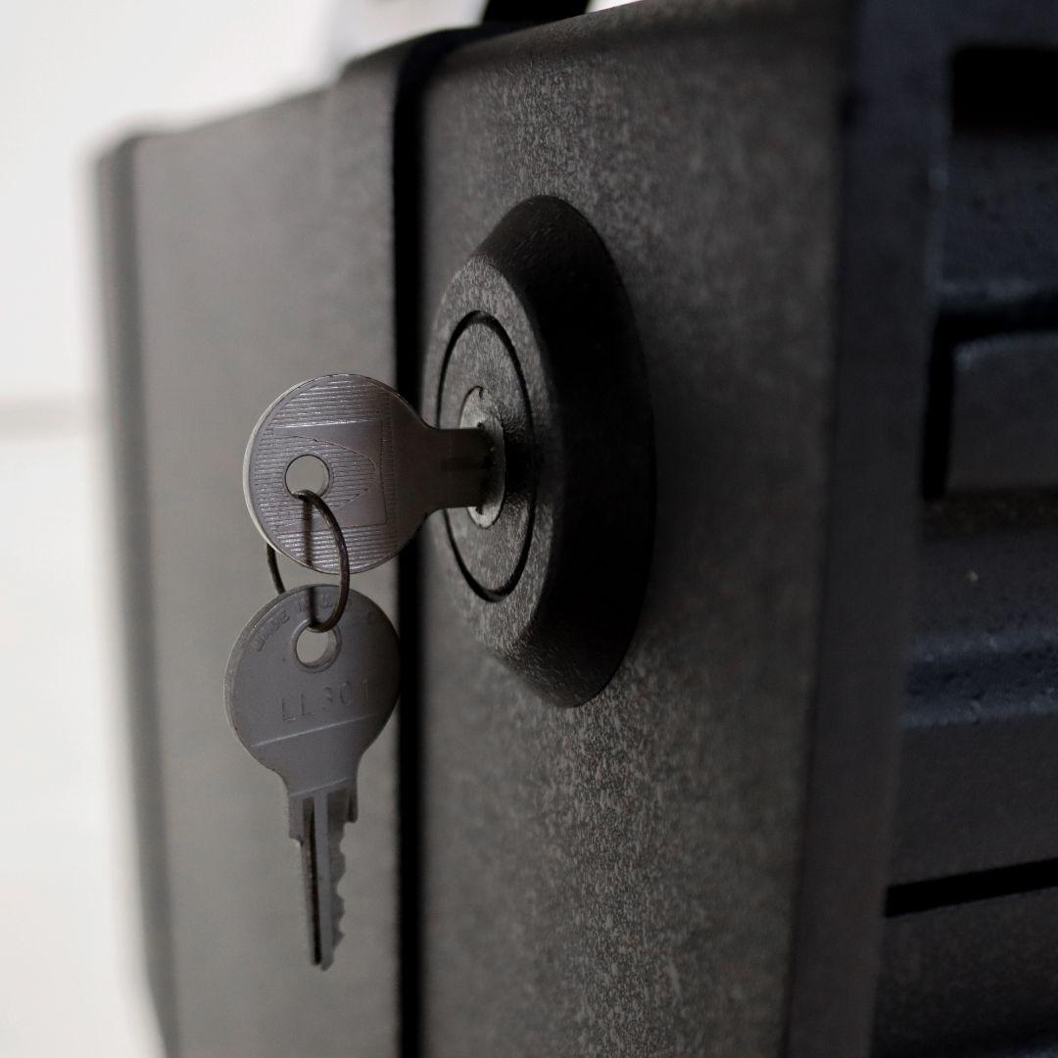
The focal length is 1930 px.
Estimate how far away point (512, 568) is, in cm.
19.8
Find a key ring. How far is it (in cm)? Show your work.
Position in the image: (341, 559)
Endpoints: (310, 489), (327, 631)
Span in the image = √((327 - 310)² + (631 - 489)²) = 143 px
Actual span ≈ 1.5 cm
Depth = focal length · actual span / span in the image = 1930 · 1.5 / 143 = 20.2 cm
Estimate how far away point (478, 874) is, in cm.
23.8
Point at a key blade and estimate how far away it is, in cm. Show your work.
Position in the image: (321, 864)
Endpoints: (321, 791), (321, 968)
Span in the image = 968 - 791 = 177 px
Actual span ≈ 2.0 cm
Depth = focal length · actual span / span in the image = 1930 · 2.0 / 177 = 21.8 cm
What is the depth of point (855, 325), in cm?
15.7
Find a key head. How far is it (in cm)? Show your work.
Position in the image: (358, 471)
Endpoints: (243, 475), (487, 462)
Span in the image = √((487 - 243)² + (475 - 462)²) = 244 px
Actual span ≈ 2.5 cm
Depth = focal length · actual span / span in the image = 1930 · 2.5 / 244 = 19.8 cm
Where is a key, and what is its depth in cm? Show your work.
Position in the image: (313, 727)
Endpoints: (310, 587), (322, 965)
Span in the image = √((322 - 310)² + (965 - 587)²) = 378 px
Actual span ≈ 4.1 cm
Depth = focal length · actual span / span in the image = 1930 · 4.1 / 378 = 20.9 cm
